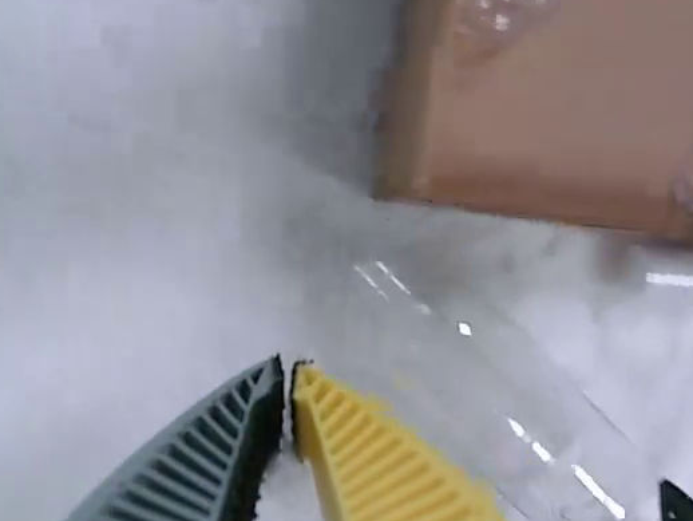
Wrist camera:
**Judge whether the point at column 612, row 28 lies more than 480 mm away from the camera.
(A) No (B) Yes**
(A)

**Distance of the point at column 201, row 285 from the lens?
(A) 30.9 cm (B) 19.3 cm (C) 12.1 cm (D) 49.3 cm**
(B)

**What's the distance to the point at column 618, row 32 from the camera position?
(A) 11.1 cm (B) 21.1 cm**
(B)

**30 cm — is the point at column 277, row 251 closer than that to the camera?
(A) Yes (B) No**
(A)

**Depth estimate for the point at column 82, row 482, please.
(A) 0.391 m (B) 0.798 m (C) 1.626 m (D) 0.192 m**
(D)

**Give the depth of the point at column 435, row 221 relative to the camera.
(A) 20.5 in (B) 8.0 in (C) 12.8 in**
(B)

